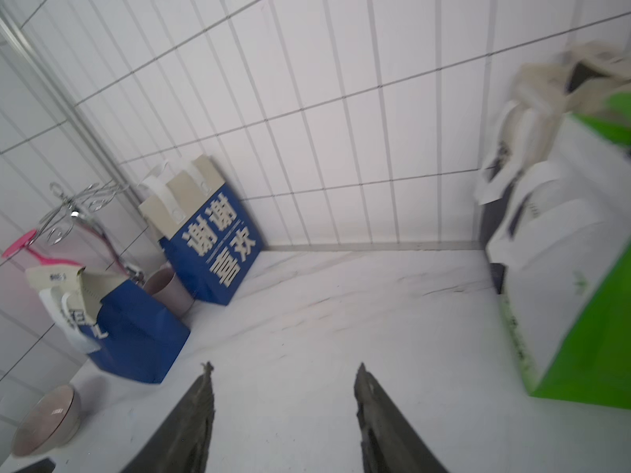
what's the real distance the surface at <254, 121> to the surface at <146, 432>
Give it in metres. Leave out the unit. 0.572
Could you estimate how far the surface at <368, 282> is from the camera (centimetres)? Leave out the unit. 54.9
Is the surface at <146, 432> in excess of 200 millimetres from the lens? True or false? true
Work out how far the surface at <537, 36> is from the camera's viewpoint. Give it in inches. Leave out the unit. 14.4
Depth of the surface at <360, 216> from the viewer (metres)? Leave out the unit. 0.603
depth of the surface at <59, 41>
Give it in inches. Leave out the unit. 20.2
